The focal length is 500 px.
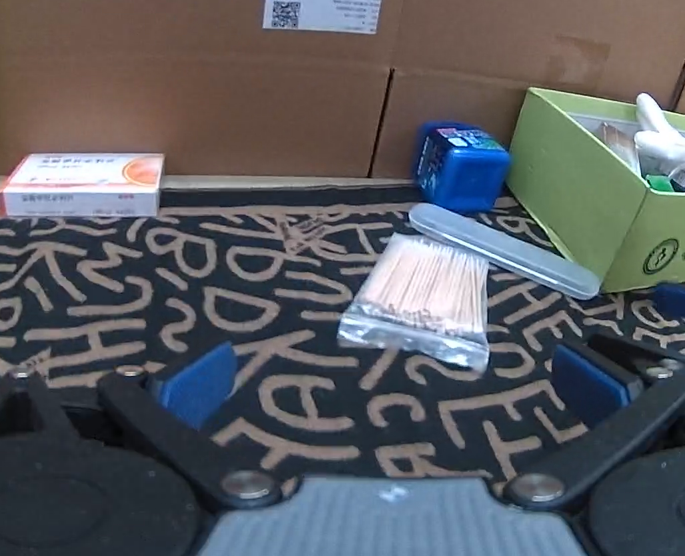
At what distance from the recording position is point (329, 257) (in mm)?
303

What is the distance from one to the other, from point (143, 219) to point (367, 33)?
0.647 ft

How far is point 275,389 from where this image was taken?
0.221m

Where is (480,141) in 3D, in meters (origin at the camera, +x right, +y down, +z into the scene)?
(0.105, -0.104, 0.359)

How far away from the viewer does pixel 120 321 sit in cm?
23.4

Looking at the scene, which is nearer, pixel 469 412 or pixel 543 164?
pixel 469 412

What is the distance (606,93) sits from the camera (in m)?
0.399

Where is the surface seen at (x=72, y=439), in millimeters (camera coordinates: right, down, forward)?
(-44, 27, 69)

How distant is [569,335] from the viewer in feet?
0.904

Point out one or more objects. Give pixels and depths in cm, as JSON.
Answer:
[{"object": "grey slim case", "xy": [501, 249], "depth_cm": 31.9}, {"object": "blue square box", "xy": [461, 166], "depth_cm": 34.4}]

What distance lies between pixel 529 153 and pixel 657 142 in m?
0.126

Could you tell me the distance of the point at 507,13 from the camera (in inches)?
12.83

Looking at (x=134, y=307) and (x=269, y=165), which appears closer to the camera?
(x=134, y=307)

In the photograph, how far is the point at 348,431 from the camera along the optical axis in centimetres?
21.0

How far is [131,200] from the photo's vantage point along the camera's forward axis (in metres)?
0.295

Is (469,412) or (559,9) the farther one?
(559,9)

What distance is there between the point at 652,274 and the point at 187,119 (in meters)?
0.356

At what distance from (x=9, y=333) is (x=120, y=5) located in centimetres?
21.0
